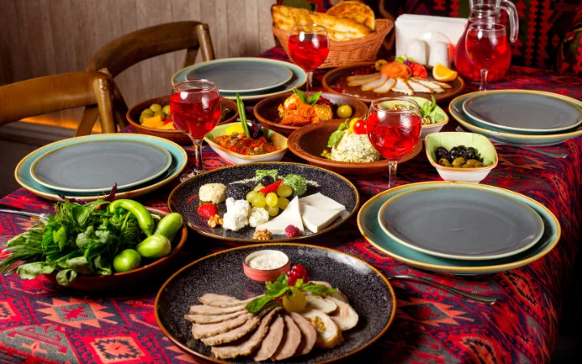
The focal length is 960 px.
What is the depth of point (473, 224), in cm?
136.1
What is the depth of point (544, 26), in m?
2.327
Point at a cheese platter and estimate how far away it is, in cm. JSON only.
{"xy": [265, 202], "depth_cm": 143.7}
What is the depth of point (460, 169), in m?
1.488
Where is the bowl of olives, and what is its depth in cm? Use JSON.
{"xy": [162, 118], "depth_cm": 178.7}
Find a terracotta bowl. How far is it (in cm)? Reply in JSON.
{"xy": [132, 274], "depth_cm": 123.5}
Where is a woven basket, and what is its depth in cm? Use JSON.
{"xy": [350, 46], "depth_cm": 207.7}
